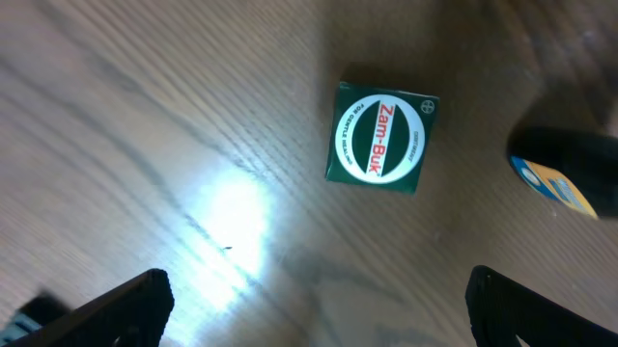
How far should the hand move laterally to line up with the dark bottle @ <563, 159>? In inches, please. Right 5.5 inches.
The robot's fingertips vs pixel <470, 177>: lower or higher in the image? Lower.
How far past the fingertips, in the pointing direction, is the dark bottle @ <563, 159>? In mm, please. Roughly 87 millimeters.
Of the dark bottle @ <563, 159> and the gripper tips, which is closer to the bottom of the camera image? The gripper tips.
